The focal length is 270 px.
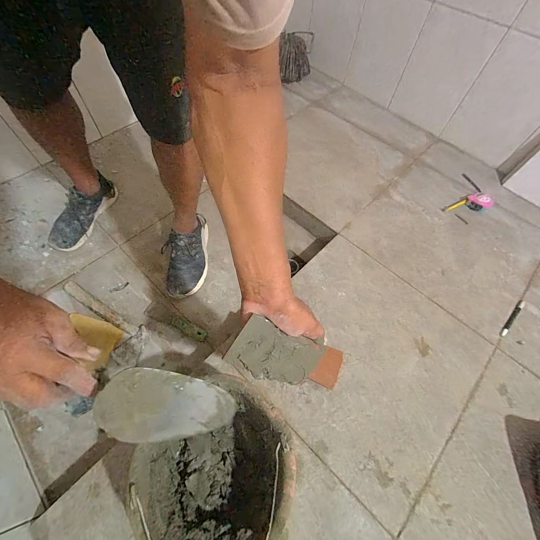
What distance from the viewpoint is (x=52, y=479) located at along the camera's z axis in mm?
531

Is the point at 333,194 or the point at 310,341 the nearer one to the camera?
the point at 310,341

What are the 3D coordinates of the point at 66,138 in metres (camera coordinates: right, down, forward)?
(-0.483, -0.311, 0.624)

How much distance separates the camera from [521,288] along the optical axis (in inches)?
28.76

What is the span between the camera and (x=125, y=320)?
0.706 meters

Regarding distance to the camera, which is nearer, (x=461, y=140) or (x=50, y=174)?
(x=50, y=174)

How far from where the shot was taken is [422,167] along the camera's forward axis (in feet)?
3.164

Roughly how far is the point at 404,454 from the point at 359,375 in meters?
0.165

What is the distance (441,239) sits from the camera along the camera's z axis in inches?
31.41

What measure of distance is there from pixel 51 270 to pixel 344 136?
105.6cm

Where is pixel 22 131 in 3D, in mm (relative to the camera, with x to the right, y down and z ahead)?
(-819, -456, 867)

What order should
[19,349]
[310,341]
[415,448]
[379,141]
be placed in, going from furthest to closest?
[379,141], [415,448], [310,341], [19,349]

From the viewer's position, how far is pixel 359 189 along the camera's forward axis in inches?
35.15

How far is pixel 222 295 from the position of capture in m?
0.776

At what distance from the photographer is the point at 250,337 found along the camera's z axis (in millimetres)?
341

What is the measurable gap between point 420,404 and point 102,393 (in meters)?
0.621

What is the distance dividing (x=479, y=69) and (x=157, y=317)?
1193 millimetres

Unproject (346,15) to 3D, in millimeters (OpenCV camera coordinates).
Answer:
(287, -954, 1028)

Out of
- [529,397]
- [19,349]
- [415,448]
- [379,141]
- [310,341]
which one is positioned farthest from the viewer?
[379,141]

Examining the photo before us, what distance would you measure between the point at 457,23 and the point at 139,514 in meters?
1.370

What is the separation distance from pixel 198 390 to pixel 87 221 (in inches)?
30.32

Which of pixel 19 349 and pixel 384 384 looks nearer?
pixel 19 349

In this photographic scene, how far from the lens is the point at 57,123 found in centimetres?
59.4
